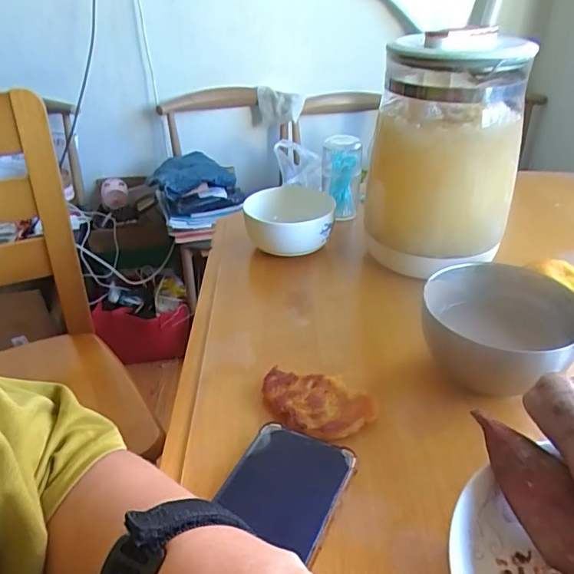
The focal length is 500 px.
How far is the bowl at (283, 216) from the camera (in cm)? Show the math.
Opposite edges: (244, 220), (334, 220)
Actual size ≈ 10.6 cm
Size in pixels = 334 − 244 = 90 px
Depth = focal length × actual size ÷ size in pixels = 500 × 10.6 ÷ 90 = 58.9 cm
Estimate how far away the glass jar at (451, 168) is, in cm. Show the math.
Opposite edges: (463, 27), (426, 278)
Actual size ≈ 25.3 cm
Size in pixels = √((463 − 426)² + (278 − 27)²) = 254 px
Depth = focal length × actual size ÷ size in pixels = 500 × 25.3 ÷ 254 = 49.8 cm
